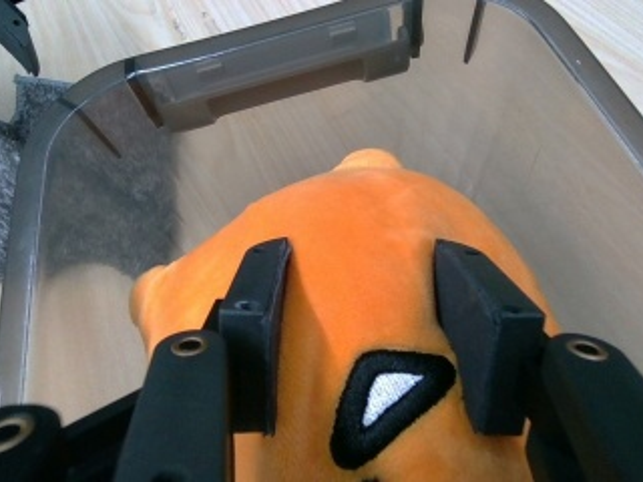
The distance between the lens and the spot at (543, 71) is 5 inches.
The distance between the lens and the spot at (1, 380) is 4 inches.
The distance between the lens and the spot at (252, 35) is 6 inches.
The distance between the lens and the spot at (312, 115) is 11 inches.
